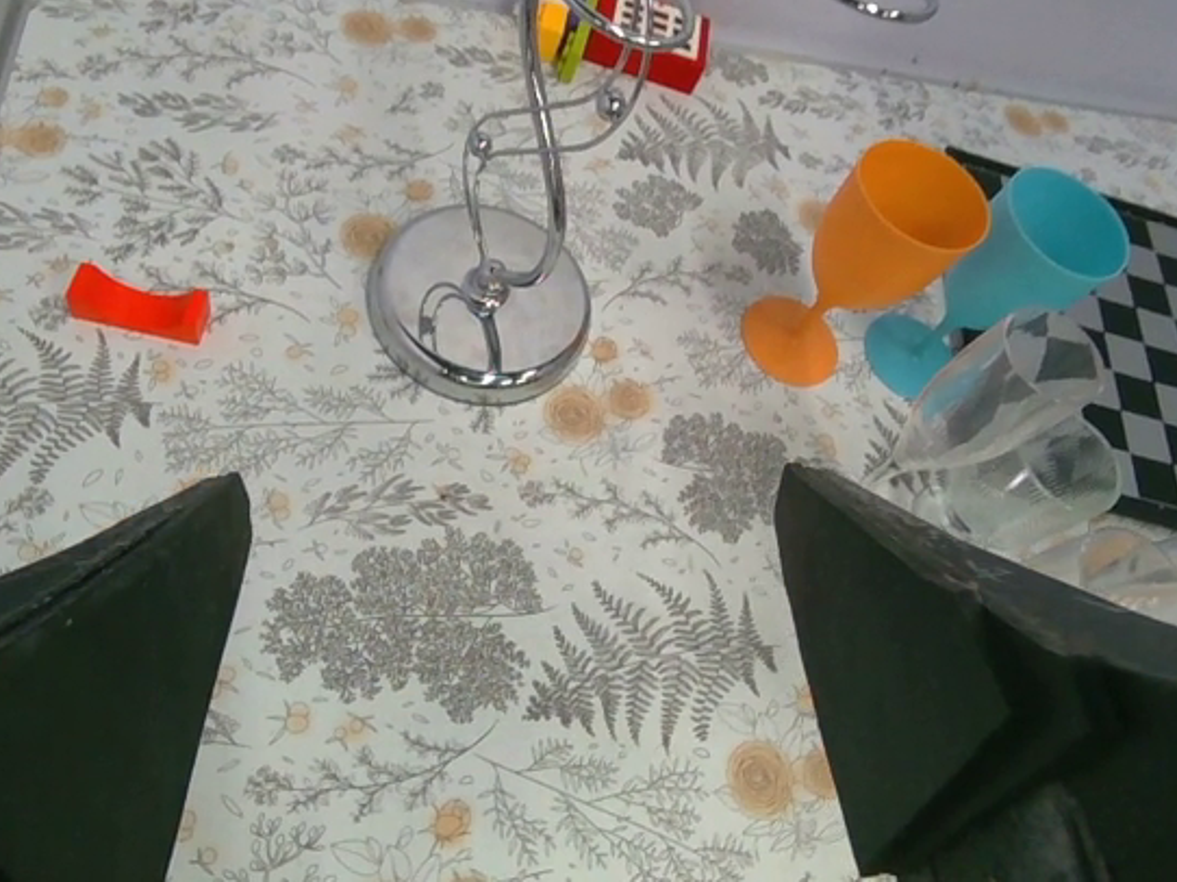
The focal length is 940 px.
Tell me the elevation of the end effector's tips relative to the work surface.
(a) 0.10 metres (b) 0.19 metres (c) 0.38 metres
c

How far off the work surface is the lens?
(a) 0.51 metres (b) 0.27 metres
a

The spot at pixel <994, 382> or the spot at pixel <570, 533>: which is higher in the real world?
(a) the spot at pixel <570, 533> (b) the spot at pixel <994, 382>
b

